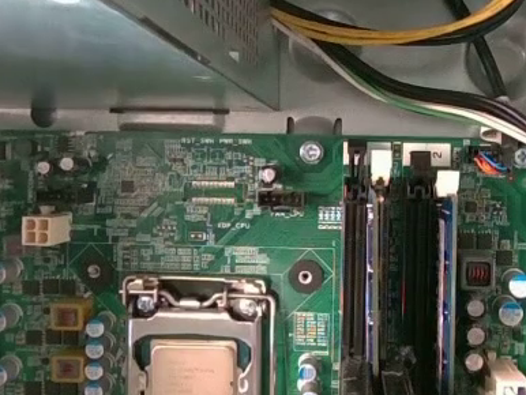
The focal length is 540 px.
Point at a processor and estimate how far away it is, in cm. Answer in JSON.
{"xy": [191, 383], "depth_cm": 18.4}
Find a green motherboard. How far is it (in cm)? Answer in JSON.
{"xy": [222, 206], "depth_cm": 18.9}
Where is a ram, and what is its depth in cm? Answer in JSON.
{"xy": [446, 273], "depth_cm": 16.2}
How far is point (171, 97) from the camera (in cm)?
16.1
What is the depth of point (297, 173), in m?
0.189
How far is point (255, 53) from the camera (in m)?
0.153
